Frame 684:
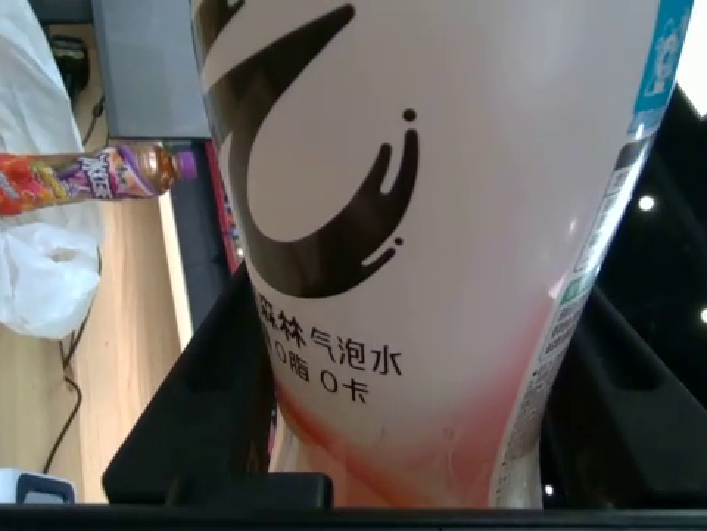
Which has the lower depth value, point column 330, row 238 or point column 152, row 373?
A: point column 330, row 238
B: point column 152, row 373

A: point column 330, row 238

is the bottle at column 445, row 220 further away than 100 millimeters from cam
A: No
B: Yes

A: No

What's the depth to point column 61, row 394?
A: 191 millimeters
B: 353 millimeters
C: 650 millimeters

C: 650 millimeters

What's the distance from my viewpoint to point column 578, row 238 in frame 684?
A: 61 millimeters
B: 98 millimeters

A: 61 millimeters

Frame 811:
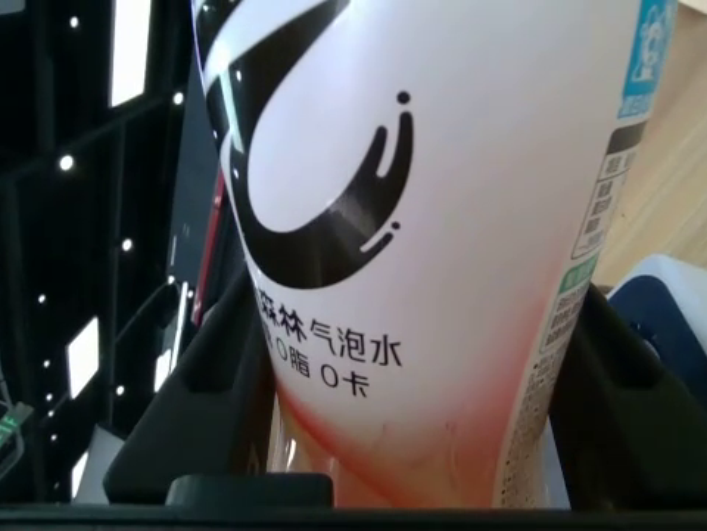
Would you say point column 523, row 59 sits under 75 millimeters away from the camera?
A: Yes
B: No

A: Yes

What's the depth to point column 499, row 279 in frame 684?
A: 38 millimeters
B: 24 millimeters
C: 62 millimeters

C: 62 millimeters

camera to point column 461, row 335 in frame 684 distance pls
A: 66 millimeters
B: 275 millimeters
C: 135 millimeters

A: 66 millimeters

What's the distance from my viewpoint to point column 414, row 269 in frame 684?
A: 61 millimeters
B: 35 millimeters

A: 61 millimeters

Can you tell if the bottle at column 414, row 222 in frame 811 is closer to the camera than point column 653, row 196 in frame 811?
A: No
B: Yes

B: Yes

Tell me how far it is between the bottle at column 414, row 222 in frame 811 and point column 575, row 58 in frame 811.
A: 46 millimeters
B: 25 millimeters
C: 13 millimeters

B: 25 millimeters

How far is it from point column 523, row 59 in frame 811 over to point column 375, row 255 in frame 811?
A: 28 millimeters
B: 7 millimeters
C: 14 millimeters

A: 28 millimeters

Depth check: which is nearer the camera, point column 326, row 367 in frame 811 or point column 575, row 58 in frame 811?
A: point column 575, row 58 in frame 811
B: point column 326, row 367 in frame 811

A: point column 575, row 58 in frame 811

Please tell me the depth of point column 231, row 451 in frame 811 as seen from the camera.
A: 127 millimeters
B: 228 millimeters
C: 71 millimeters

C: 71 millimeters

